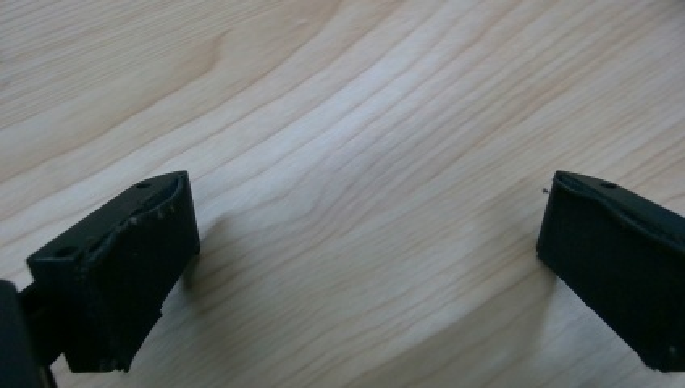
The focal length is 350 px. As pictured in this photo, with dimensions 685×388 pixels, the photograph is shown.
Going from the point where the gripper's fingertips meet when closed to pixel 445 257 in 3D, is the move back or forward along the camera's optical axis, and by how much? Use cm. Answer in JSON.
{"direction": "back", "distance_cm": 1.7}

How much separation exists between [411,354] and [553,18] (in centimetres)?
12.9

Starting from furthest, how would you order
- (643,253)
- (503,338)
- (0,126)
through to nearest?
(0,126)
(503,338)
(643,253)

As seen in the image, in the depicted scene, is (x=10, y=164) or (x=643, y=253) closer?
(x=643, y=253)

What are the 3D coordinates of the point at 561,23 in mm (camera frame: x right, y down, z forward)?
(81, -63, 129)

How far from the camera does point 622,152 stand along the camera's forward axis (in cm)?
10.8

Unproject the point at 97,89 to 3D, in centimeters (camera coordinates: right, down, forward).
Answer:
(-8.0, -3.4, 11.4)

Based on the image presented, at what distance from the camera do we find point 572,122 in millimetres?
112

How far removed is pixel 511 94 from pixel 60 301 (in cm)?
12.7

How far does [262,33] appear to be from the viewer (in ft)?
0.408

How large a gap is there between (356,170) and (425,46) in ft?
0.182

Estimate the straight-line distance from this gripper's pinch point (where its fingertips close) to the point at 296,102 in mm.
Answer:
40

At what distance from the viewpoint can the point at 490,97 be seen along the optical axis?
0.115 metres

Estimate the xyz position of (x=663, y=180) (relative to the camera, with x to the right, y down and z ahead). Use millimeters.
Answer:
(96, -4, 104)

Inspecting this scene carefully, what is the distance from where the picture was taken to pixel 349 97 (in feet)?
0.374

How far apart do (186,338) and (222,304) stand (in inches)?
0.44

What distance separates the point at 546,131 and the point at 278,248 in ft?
0.295

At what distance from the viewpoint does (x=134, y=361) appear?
0.084m

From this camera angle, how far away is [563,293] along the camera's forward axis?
0.091 meters

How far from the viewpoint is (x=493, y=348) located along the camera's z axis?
0.086m

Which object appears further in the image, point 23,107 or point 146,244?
point 23,107

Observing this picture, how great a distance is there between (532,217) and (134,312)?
0.099 meters

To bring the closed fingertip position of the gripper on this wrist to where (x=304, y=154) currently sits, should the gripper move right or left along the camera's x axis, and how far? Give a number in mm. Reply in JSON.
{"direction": "left", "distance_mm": 21}

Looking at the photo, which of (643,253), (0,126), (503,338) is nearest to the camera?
(643,253)

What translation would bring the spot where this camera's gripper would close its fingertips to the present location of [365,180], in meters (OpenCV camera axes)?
(-0.003, -0.006, -0.009)

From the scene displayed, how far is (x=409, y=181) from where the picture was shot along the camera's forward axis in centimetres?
10.3

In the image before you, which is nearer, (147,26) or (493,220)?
(493,220)
